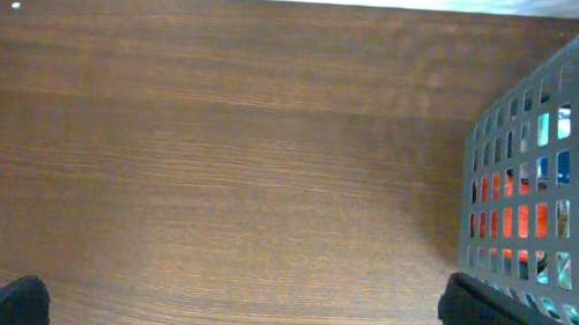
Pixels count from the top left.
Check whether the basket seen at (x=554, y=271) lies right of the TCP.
yes
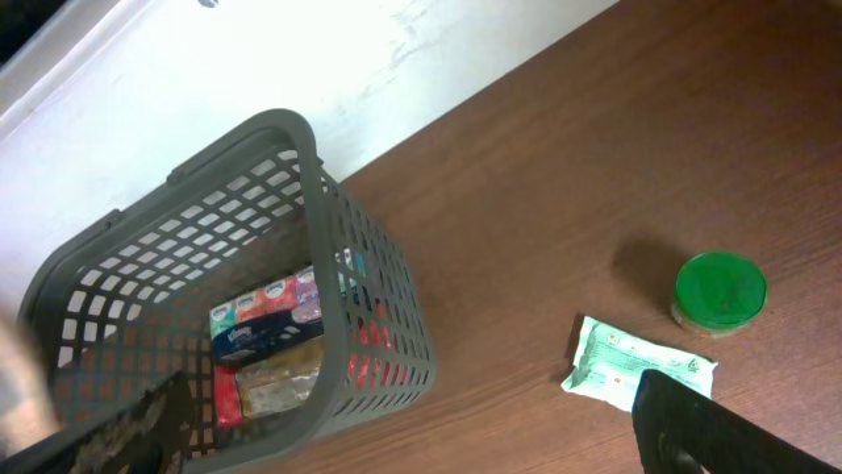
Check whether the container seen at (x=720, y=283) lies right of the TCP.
yes
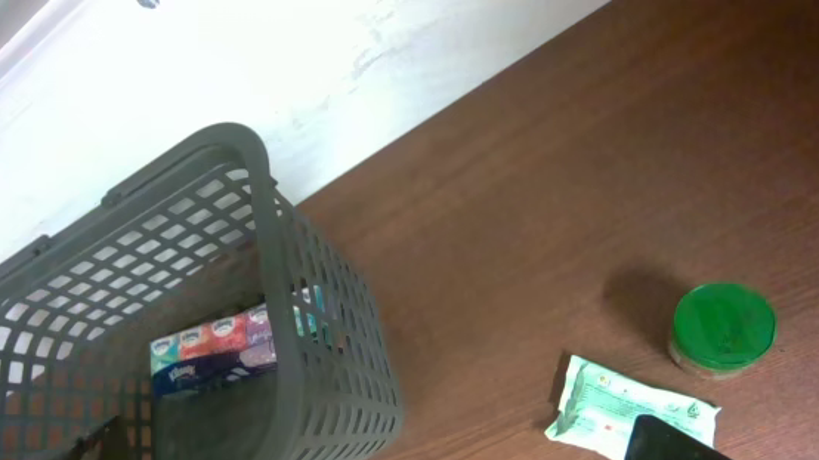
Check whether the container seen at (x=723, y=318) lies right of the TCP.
yes
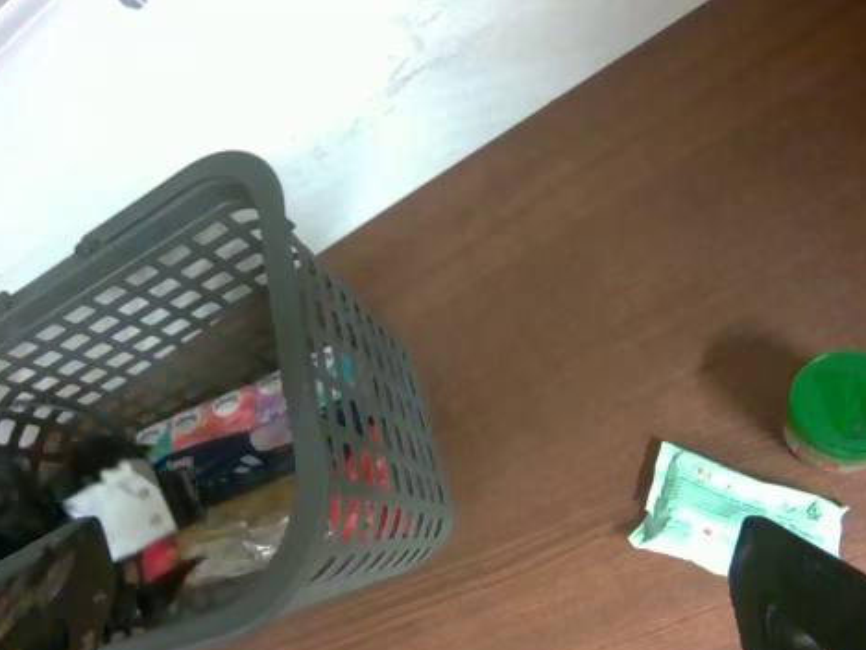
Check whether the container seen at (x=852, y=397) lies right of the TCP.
yes
